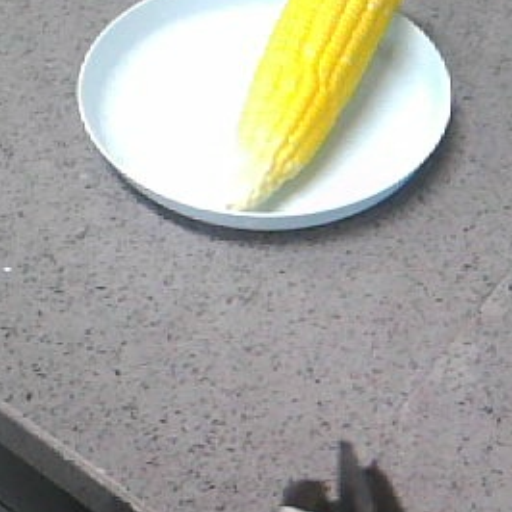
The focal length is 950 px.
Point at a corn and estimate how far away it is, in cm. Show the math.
Position in the image: (333, 22)
Opposite edges: (268, 44), (355, 86)
Apparent size = sqrt((355 - 268)^2 + (86 - 44)^2) = 97 px
Physical size ≈ 4.5 cm
Distance = focal length * physical size / apparent size = 950 * 4.5 / 97 = 44.1 cm
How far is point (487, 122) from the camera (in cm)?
49.1
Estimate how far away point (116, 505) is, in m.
0.359
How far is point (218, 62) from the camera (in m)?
0.505
